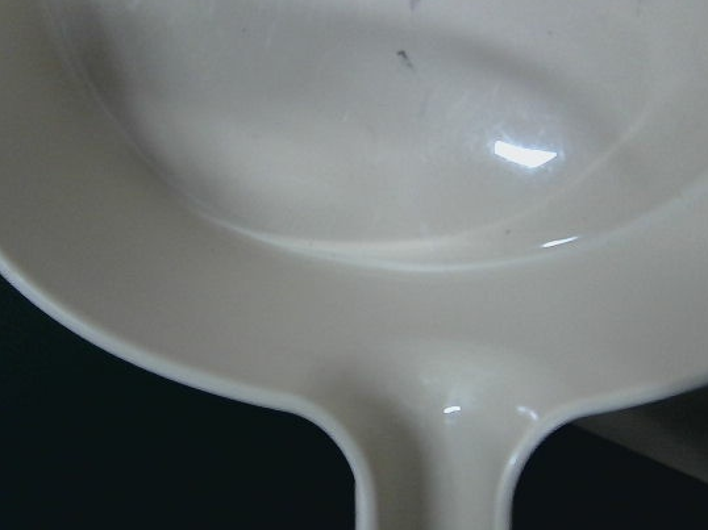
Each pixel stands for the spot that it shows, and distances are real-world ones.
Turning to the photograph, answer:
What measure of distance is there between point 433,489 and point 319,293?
56mm

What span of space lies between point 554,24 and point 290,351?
0.356ft

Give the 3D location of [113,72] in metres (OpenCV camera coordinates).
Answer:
(-0.067, -0.053, 0.172)

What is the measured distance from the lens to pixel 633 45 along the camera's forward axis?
15.7 centimetres

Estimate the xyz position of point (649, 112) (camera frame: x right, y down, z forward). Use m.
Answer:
(0.078, -0.040, 0.159)

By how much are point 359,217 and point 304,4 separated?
2.32 inches

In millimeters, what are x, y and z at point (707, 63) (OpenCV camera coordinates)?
(91, -52, 154)

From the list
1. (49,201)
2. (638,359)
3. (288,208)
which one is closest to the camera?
(638,359)

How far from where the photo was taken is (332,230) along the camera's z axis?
0.559 feet

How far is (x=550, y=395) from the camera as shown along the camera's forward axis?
13.0cm

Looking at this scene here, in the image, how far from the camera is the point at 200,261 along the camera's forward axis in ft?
0.525

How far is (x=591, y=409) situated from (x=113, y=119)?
14.5 centimetres

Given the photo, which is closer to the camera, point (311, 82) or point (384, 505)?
point (384, 505)

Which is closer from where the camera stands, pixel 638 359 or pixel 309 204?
pixel 638 359

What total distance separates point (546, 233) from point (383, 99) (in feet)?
0.188

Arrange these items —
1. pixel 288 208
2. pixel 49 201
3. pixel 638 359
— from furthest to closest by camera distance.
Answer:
pixel 288 208, pixel 49 201, pixel 638 359

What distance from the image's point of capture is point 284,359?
0.140 meters

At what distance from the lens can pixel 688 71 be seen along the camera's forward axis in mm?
156

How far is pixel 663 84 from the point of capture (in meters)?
0.158

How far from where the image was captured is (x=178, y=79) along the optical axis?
171 mm

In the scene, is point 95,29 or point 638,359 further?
point 95,29

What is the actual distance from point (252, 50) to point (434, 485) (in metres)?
0.121

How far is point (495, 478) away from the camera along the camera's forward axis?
131 mm
